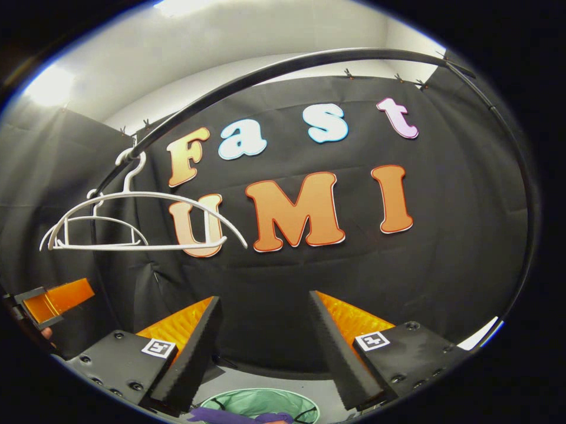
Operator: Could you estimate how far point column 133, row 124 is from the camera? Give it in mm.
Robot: It's 1021 mm away.
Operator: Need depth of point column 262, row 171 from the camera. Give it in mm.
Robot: Close to 830 mm.
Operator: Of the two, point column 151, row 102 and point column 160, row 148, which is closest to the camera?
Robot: Should be point column 160, row 148.
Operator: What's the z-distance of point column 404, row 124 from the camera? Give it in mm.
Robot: It's roughly 757 mm from the lens.
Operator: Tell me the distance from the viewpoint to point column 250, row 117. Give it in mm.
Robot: That's 872 mm.
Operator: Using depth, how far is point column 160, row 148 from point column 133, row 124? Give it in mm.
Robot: Straight line: 571 mm.
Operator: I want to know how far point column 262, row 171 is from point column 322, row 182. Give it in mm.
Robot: Roughly 270 mm.
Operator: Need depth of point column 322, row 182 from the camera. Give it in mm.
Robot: Its depth is about 786 mm.
